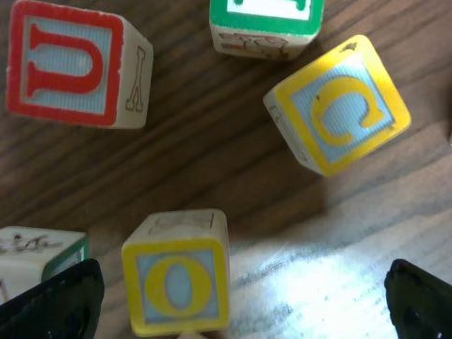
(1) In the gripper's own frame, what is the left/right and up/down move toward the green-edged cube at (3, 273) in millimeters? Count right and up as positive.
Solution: -68, 7
